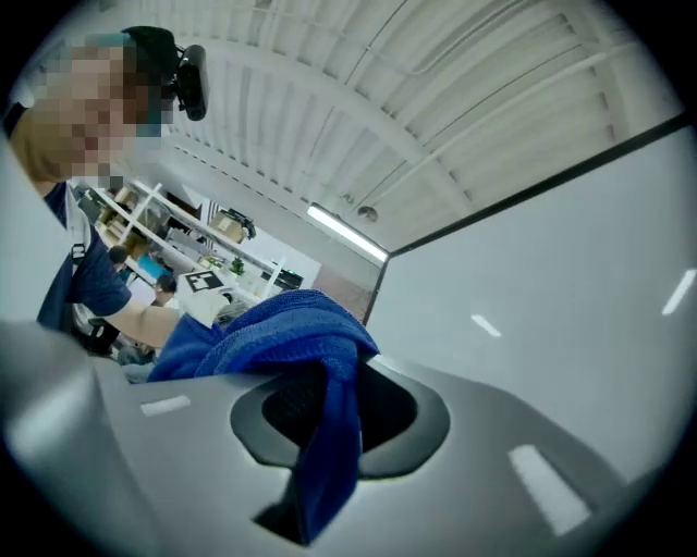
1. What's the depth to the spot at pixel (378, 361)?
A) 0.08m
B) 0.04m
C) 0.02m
A
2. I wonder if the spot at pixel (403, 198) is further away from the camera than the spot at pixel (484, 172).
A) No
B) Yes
B
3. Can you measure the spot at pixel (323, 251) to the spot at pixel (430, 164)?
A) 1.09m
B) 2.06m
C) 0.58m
B
